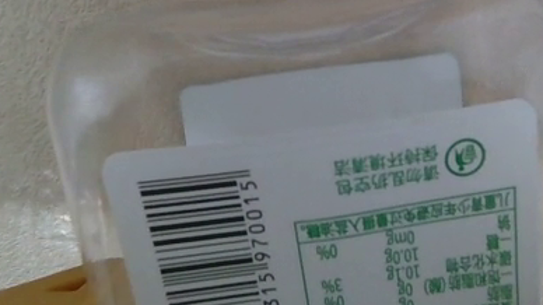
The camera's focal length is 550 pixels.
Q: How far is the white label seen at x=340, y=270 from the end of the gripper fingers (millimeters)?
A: 25 mm
